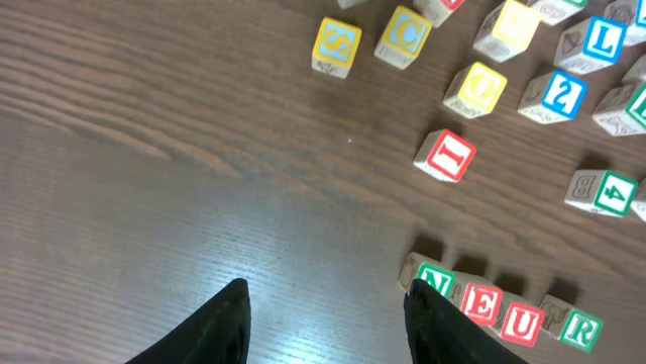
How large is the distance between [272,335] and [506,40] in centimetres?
29.9

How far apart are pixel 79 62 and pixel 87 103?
0.107 ft

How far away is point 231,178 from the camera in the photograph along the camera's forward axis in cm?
26.7

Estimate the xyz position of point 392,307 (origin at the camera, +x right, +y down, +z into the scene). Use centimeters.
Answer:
(5.7, 10.8, 28.1)

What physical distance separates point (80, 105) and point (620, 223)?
1.536 ft

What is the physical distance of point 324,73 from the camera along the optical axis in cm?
26.6

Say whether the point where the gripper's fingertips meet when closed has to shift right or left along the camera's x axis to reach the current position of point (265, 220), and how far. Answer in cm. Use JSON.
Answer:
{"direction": "left", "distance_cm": 4.8}

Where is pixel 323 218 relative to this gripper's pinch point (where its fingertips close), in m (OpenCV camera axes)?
(-0.001, -0.003, 0.178)

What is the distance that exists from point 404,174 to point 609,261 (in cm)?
20.4

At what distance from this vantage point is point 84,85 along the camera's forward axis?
0.256 metres

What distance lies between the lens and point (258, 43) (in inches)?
10.32

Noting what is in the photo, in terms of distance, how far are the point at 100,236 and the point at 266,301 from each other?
145 millimetres

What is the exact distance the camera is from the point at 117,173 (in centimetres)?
26.1

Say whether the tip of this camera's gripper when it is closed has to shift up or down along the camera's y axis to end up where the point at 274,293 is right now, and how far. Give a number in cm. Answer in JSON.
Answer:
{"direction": "down", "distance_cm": 5.9}

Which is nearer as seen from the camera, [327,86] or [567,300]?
[327,86]

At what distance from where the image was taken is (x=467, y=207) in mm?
280

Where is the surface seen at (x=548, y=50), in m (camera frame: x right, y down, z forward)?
(0.190, -0.113, 0.277)

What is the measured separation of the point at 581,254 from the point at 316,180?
0.245 metres

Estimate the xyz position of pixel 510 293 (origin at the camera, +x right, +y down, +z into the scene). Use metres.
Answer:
(0.160, 0.097, 0.283)

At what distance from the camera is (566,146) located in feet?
0.926

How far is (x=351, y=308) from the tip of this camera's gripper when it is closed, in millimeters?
199

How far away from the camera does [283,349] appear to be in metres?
0.277

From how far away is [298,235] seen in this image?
0.273 m
